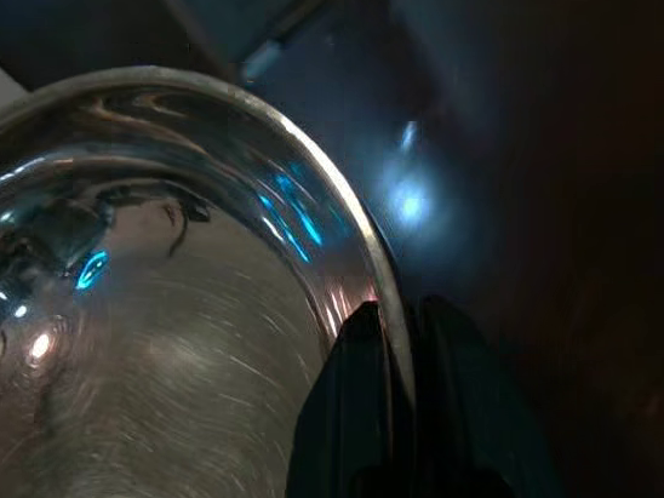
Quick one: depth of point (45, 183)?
6.1 inches

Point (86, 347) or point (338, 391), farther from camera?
Point (86, 347)

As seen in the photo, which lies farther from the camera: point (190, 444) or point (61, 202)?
Point (61, 202)

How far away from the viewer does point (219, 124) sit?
4.9 inches

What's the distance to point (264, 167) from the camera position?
4.9 inches

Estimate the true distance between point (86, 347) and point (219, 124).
3.0 inches

